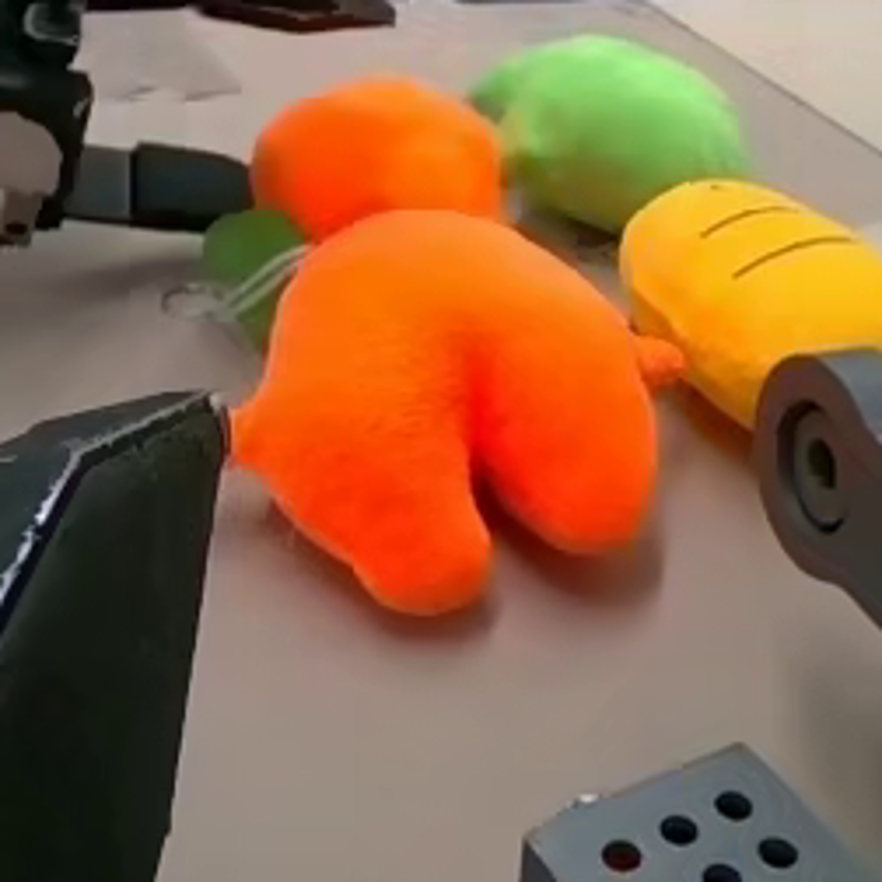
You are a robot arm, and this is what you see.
Depth estimate for the toy @ [442, 358], please. In mm, please. Number only.

295

width of the toy @ [442, 358]? In mm, please. Number only.

95

